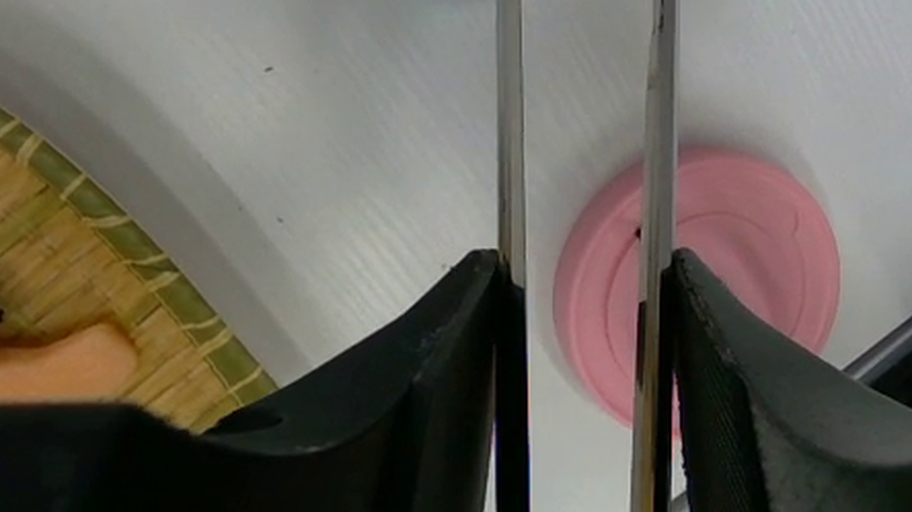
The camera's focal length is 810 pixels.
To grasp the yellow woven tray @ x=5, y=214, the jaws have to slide left.
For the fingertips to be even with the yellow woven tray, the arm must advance 6.5 centimeters.
